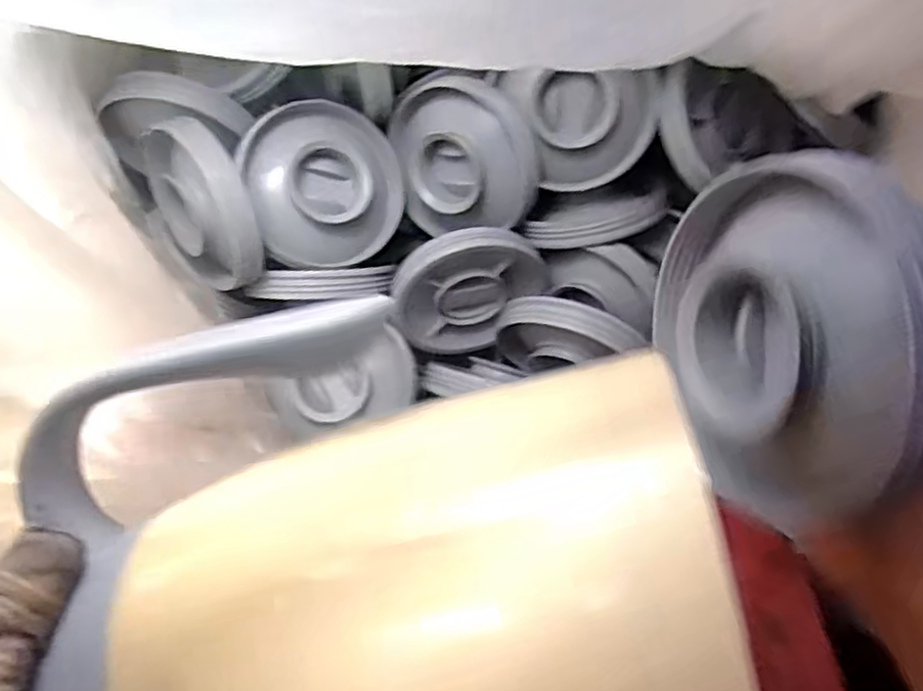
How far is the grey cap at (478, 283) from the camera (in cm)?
60.8
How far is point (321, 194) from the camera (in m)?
0.578
